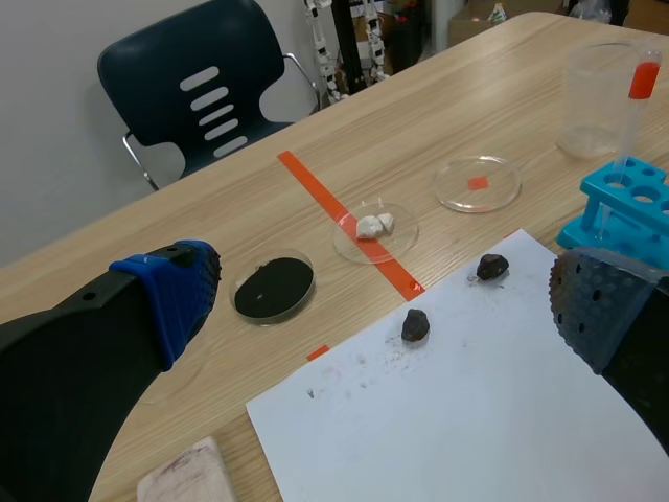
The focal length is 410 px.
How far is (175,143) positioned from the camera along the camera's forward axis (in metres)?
1.109

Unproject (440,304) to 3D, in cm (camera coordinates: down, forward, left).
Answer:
(4.0, 35.8, -8.9)

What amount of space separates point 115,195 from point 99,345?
137.6 cm

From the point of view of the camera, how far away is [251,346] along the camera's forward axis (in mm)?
370

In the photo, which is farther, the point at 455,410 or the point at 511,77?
the point at 511,77

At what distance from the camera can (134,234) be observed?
529 millimetres

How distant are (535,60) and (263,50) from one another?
762mm

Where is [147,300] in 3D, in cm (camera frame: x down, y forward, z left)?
(0.9, 8.9, 4.1)

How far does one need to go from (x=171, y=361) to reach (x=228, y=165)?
534 mm

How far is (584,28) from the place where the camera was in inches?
25.40

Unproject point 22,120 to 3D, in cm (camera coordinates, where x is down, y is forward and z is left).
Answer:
(-35.4, 104.2, 81.0)

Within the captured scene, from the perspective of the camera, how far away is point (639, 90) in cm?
27.1

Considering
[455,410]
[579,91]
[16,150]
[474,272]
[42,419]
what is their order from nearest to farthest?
[42,419], [455,410], [474,272], [579,91], [16,150]

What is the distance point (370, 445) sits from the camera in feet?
0.953

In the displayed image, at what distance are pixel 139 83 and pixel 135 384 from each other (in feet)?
3.574

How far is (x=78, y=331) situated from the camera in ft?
0.221

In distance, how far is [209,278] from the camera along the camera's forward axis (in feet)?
0.367

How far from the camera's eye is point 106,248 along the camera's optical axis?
1.718ft

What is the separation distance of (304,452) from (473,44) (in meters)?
0.687

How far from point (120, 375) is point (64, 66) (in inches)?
49.75

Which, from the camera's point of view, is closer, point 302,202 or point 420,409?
point 420,409

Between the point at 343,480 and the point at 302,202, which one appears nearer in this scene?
the point at 343,480

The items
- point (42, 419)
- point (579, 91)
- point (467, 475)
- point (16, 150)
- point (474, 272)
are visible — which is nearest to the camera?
point (42, 419)
